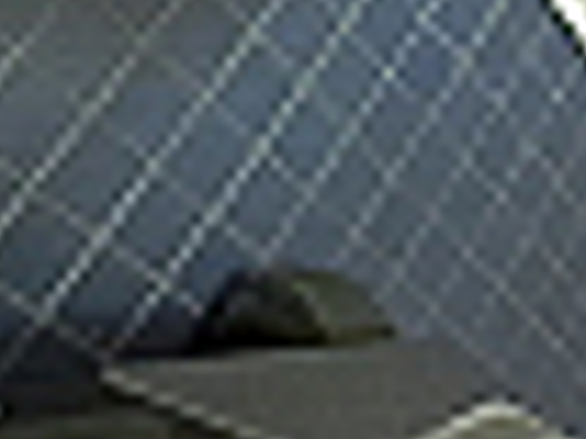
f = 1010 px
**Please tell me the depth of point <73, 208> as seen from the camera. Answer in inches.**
24.0 inches

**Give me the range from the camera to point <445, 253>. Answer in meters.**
0.799 meters

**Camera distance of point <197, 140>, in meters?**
0.651 meters

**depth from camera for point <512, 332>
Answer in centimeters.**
86.4 centimeters

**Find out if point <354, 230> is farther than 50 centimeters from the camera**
yes

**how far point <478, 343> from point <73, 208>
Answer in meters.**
0.379 meters

